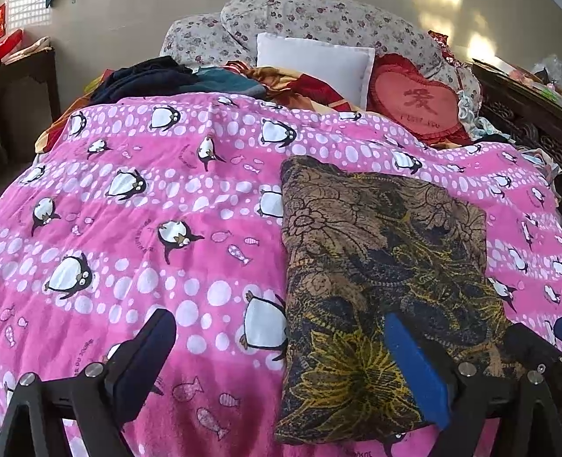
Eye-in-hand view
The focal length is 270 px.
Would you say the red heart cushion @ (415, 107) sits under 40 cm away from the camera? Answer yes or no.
No.
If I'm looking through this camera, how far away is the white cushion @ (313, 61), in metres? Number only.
0.752
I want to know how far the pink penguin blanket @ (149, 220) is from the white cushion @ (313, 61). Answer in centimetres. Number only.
76.4
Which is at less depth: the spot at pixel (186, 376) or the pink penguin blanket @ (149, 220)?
spot at pixel (186, 376)
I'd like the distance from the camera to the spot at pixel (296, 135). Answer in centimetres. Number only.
35.8
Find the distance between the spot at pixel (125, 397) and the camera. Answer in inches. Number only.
2.4
